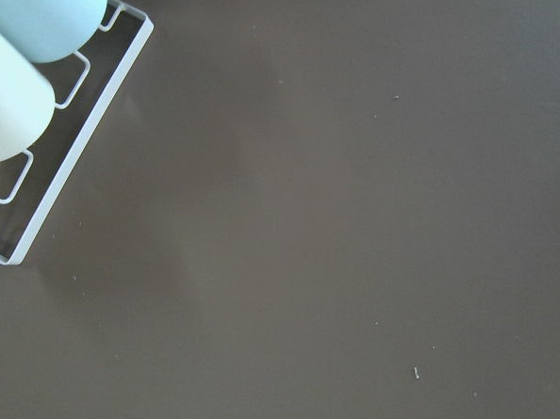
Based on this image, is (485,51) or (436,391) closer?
(436,391)

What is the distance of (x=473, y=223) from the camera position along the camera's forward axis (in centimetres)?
32.2

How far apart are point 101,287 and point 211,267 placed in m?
0.086

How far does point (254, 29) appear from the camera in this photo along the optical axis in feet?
1.160

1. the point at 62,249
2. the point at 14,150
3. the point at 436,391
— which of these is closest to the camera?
the point at 14,150

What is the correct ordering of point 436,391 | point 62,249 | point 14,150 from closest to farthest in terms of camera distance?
1. point 14,150
2. point 436,391
3. point 62,249

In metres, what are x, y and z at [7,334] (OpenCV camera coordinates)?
(-0.209, 0.096, 0.333)

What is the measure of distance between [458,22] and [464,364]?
259 millimetres

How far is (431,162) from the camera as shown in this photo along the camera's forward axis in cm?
33.0

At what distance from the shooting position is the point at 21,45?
264mm

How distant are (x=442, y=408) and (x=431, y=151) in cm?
18.6

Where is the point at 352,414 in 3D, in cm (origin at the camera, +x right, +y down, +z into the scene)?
(5.1, 14.6, 30.9)

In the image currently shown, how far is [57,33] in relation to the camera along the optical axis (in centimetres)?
26.7

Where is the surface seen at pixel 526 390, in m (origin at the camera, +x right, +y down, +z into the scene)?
(0.173, 0.127, 0.304)

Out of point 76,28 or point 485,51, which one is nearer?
point 76,28

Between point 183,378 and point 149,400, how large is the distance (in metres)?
0.030

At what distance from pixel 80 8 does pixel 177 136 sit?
0.110 meters

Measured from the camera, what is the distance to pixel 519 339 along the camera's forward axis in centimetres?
30.9

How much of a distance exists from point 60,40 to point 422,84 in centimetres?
25.4

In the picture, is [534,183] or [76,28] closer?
[76,28]

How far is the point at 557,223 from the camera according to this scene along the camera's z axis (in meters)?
0.318

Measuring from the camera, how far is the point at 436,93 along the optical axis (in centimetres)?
33.7

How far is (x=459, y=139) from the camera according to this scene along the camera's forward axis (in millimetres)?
331
